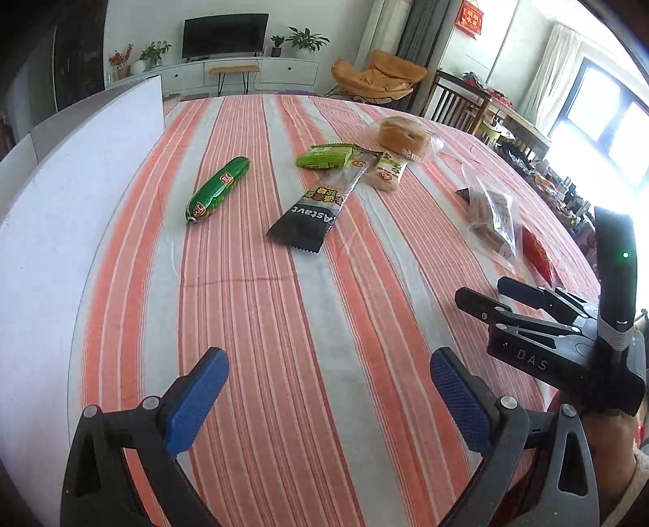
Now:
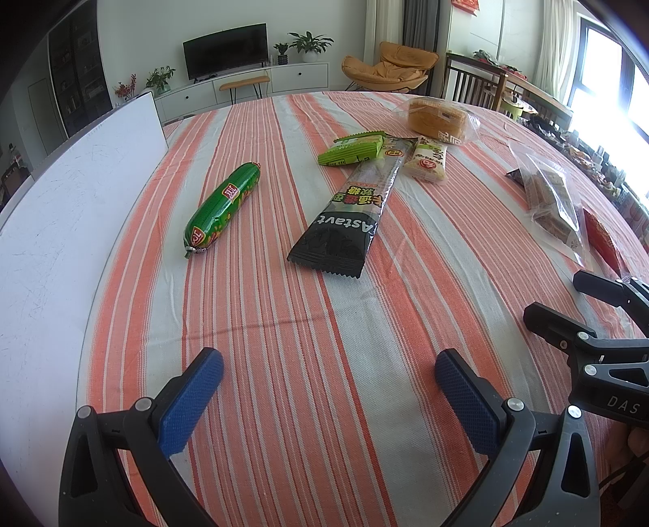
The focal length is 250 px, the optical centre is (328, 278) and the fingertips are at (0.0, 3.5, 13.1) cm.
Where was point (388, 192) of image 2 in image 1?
[348, 195]
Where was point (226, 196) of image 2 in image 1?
[222, 181]
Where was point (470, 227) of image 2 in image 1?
[410, 228]
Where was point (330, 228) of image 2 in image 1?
[300, 216]
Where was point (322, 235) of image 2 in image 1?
[293, 221]
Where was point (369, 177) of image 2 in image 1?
[335, 181]
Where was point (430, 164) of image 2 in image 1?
[387, 176]
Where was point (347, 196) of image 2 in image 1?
[316, 194]
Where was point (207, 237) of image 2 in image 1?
[206, 211]
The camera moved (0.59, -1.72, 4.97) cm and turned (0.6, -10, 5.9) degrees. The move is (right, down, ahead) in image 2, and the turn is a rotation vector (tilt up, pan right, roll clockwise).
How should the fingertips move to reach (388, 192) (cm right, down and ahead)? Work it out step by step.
Match in image 1: (348, 195)
Lens distortion: small
Without the rotation = (348, 195) rotated by (-0.6, 10, -5.9) degrees = (384, 192)
Parallax in x = 384 - 388 = -4 px, too small to triangulate
Estimated depth ≈ 16.6 cm
Right of the camera ≈ 4.3 cm
Down from the camera ≈ -6.1 cm
Offset = (right, down, depth) - fingertips = (4.3, -6.1, 16.6) - (0.0, 3.5, 13.1) = (4.3, -9.6, 3.5) cm
Would the fingertips close on that exact spot? no
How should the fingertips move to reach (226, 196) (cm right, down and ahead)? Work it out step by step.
Match in image 1: (222, 181)
Lens distortion: too large to triangulate
Estimated depth ≈ 15.5 cm
Right of the camera ≈ -7.0 cm
Down from the camera ≈ -5.7 cm
Offset = (right, down, depth) - fingertips = (-7.0, -5.7, 15.5) - (0.0, 3.5, 13.1) = (-7.0, -9.2, 2.4) cm
Would the fingertips close on that exact spot? no
